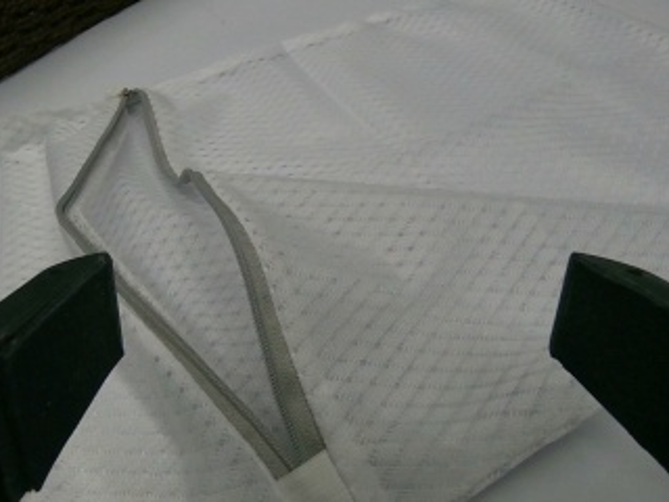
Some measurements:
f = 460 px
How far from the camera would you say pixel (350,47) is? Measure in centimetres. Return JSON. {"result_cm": 29.7}
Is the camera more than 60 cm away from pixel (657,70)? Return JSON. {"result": false}
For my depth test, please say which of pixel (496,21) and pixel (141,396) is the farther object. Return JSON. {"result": "pixel (496,21)"}
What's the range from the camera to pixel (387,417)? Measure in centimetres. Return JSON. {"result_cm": 14.2}
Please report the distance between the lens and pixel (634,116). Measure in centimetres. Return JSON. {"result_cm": 23.7}
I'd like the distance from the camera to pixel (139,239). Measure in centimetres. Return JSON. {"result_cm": 19.3}
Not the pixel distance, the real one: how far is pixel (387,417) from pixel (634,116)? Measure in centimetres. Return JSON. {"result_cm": 20.0}
